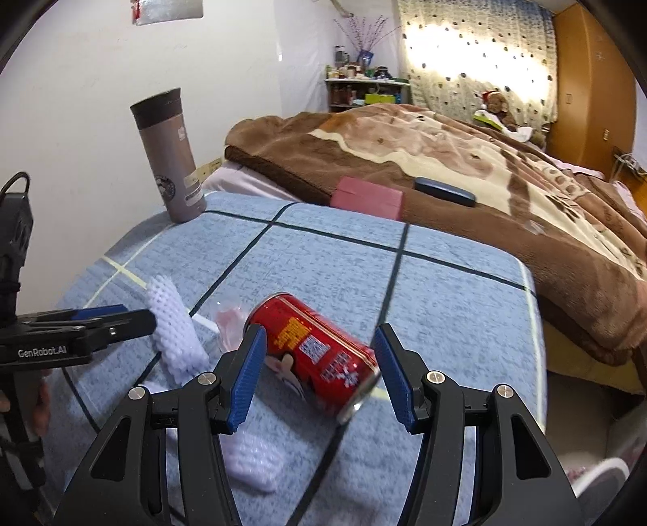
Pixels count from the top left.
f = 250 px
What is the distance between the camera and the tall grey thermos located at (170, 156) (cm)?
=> around 26.3 cm
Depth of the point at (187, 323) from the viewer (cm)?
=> around 17.5 cm
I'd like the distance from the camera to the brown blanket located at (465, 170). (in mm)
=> around 568 mm
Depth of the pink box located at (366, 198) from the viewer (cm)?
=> around 33.9 cm
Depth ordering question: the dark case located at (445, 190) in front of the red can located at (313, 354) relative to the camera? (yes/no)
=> no
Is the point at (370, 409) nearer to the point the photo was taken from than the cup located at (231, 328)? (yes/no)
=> yes
